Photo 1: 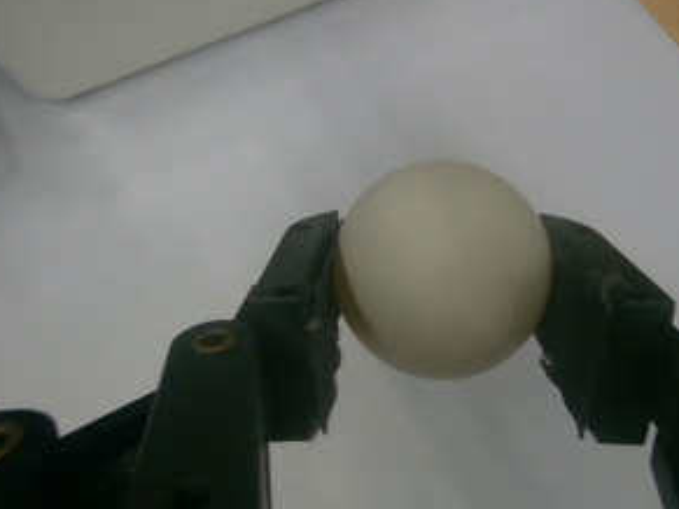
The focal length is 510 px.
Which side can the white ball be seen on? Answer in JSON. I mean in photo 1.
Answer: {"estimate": "right"}
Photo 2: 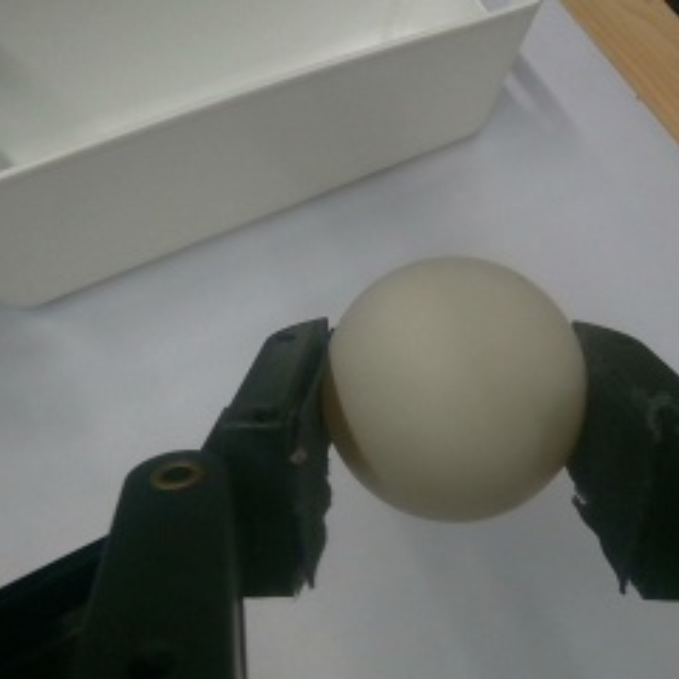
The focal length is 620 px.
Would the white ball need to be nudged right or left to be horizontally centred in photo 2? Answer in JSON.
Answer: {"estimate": "left"}
